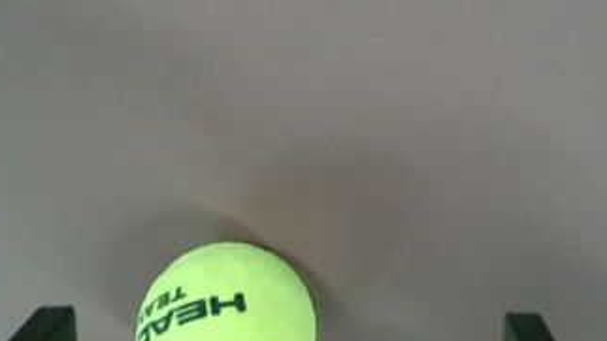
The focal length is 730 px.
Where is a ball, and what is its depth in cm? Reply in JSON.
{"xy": [223, 334], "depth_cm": 24.4}
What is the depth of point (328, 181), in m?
0.294
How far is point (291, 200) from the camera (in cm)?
29.7
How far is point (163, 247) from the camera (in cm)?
30.5
